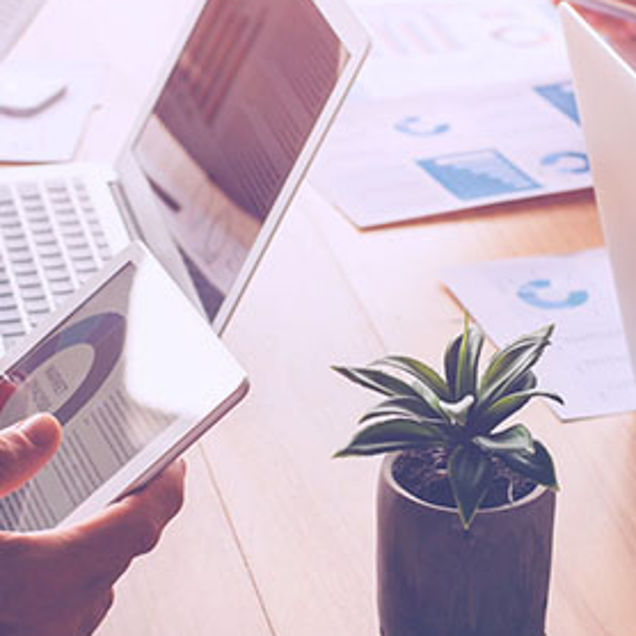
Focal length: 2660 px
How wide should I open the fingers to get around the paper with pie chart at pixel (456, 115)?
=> Best guess: 0.6 feet.
